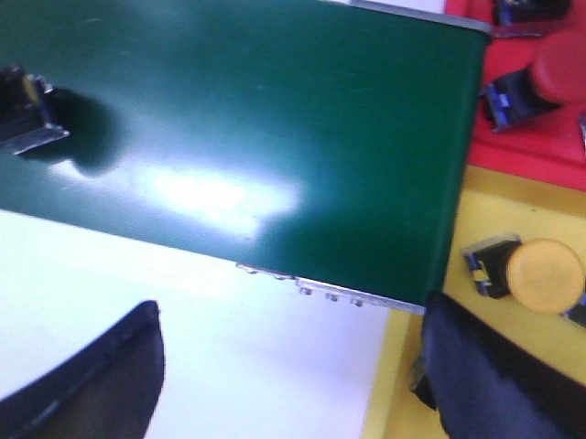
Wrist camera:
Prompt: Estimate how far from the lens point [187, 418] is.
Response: 30.6 centimeters

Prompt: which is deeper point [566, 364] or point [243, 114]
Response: point [566, 364]

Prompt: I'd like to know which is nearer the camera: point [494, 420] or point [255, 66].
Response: point [494, 420]

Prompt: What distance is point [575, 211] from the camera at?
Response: 29.8 centimeters

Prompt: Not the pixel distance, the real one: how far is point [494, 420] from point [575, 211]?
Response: 26.7 centimeters

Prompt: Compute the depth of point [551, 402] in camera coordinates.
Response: 6.8 centimeters

